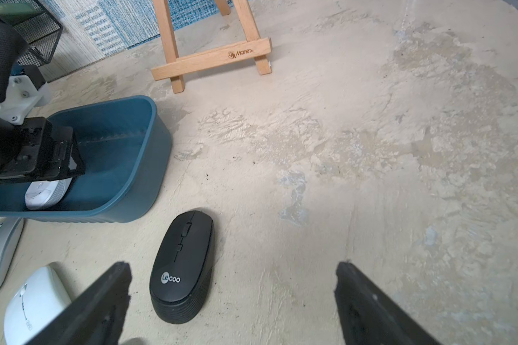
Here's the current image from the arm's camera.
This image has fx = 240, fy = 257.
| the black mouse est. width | 6.0 centimeters |
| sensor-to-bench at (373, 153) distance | 25.5 centimeters |
